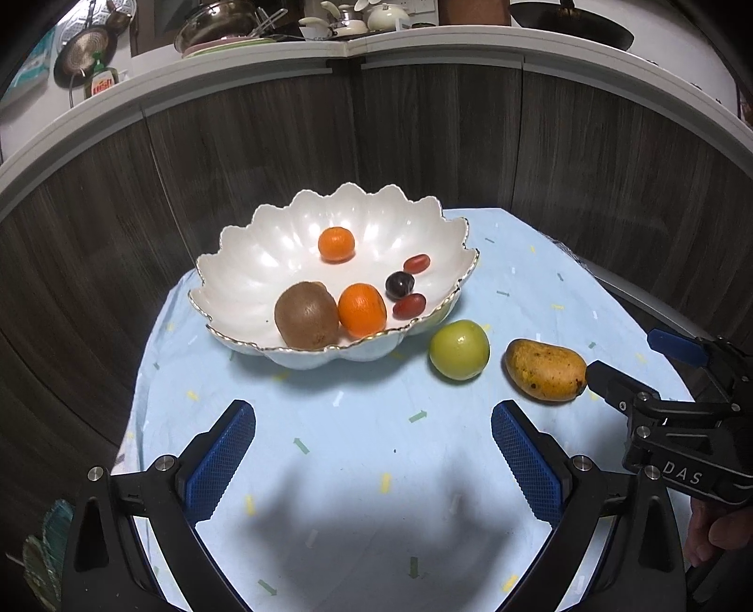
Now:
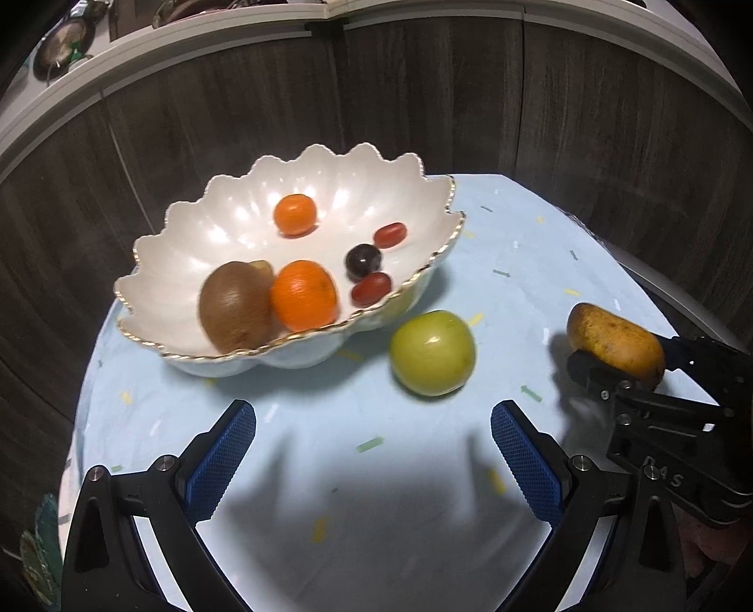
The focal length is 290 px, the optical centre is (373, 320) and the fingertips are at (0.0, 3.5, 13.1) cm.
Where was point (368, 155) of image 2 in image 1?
[394, 195]
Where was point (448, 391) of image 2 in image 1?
[472, 376]
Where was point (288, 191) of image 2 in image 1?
[326, 223]
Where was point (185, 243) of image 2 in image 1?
[239, 263]
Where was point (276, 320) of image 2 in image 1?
[342, 328]
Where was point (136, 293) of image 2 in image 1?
[207, 303]
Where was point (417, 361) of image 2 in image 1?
[451, 354]
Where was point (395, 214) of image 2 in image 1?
[419, 247]
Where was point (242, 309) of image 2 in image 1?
[322, 318]
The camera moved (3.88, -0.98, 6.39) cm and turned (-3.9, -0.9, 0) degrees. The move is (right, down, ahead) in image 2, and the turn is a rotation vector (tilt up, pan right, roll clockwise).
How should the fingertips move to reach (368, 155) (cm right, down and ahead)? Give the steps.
Same point in image 1: (394, 195)
Lens distortion: too large to triangulate
Depth ≈ 26.9 cm
Right of the camera ≈ -0.5 cm
Down from the camera ≈ -17.4 cm
Offset = (right, down, depth) − fingertips = (-0.5, -17.4, 26.9) − (0.0, 3.5, 13.1) = (-0.5, -20.9, 13.8) cm
Between the fingers? no
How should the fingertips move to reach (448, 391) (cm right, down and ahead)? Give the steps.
Same point in image 1: (472, 376)
Lens distortion: small
Without the rotation = (472, 376) rotated by (3.9, 0.9, 0) degrees = (476, 356)
Parallax in y = 356 − 391 = -35 px
Pixels from centre = 356 − 320 = 36 px
Depth = (focal length × move down − pixels from centre × move ahead) / parallax = (290 × (-0.98) − 36 × 6.39) / (-35) = (-284.2 − 230.04) / (-35) = -514.24 / (-35) = 14.7 cm
Right of the camera ≈ 4.0 cm
Down from the camera ≈ 3.8 cm
Offset = (right, down, depth) − fingertips = (4.0, 3.8, 14.7) − (0.0, 3.5, 13.1) = (4.0, 0.3, 1.6) cm
Between the fingers? maybe
